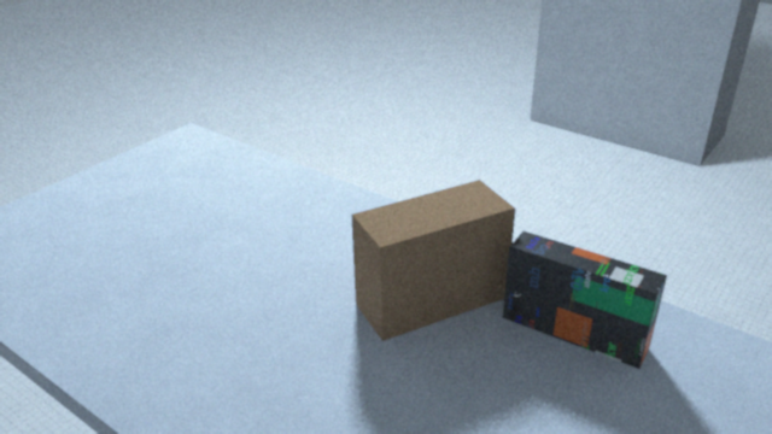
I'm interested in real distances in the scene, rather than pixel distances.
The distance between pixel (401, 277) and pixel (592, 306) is 20.5 cm.
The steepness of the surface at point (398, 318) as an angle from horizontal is 90 degrees.
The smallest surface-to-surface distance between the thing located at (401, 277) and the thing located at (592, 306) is 1.1 cm.
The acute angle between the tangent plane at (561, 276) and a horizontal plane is 90 degrees.
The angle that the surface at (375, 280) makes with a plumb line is 0 degrees.
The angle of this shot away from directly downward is 58 degrees.
